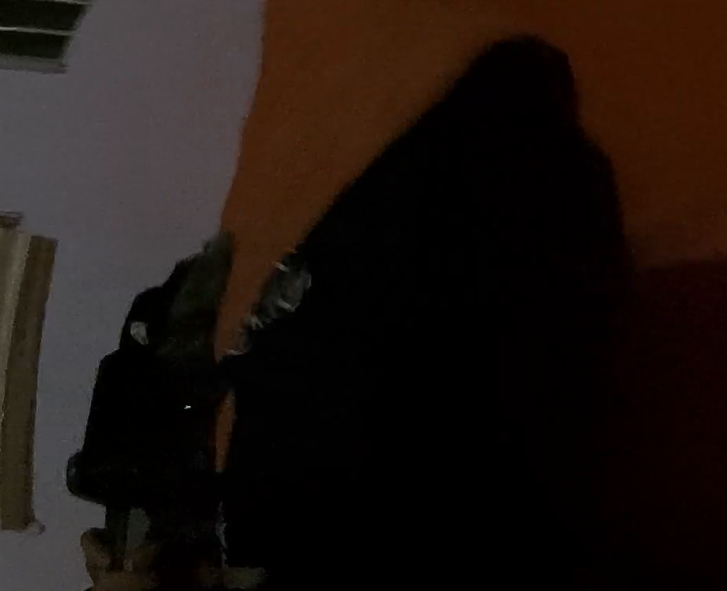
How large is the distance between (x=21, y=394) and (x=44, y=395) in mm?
57

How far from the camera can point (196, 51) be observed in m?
1.105

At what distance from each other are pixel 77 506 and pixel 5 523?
19.3cm

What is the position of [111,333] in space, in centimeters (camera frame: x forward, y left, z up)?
(97.6, 55.7, -6.9)

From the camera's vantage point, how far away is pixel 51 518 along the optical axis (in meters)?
0.866

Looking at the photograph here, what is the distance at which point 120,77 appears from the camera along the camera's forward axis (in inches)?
40.31

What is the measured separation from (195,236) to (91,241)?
0.248 metres

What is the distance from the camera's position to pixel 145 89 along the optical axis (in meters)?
1.051

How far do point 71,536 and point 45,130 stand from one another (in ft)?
3.116

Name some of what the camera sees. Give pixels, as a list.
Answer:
- plain black mass (448, 377)

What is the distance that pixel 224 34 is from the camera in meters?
1.128

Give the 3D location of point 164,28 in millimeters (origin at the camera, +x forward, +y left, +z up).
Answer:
(1070, 520, 717)

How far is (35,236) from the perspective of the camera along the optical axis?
0.883m

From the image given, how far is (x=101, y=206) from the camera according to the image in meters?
0.990

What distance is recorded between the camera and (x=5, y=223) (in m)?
0.873
